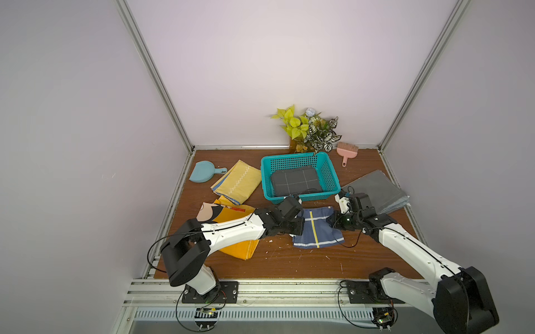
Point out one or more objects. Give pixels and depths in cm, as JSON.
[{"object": "dark grey checked pillowcase", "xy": [303, 179], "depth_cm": 106.2}, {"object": "olive yellow zigzag pillowcase", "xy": [236, 184], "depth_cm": 105.1}, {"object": "artificial potted plant", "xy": [304, 138], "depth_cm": 92.6}]
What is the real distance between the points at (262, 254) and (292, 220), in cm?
26.9
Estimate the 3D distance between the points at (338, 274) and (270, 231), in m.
0.409
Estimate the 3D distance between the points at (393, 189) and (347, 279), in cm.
51.8
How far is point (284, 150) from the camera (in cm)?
121.4
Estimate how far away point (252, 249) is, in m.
0.849
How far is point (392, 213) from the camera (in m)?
0.948
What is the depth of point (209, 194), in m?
1.037
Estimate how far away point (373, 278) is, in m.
0.672
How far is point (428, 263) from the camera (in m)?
0.455
